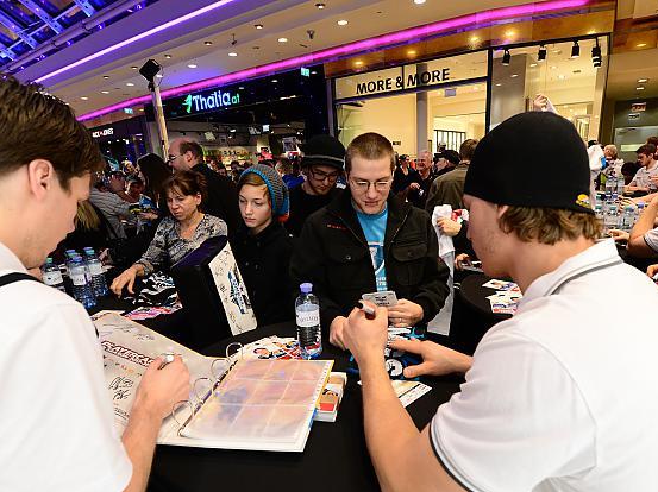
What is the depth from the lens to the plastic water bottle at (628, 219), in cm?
427.3
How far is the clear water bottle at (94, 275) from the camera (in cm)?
262.7
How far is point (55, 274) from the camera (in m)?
2.34
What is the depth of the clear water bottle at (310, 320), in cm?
157.6
